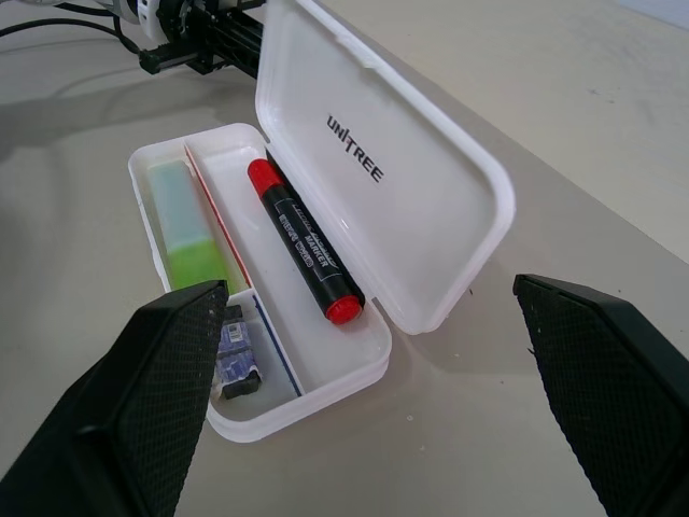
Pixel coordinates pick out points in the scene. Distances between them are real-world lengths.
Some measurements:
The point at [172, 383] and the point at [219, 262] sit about 14.0 cm from each other.
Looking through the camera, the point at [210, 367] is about 8.9 cm away.
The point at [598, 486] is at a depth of 7.3 cm.
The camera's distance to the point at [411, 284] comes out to 17.8 cm.
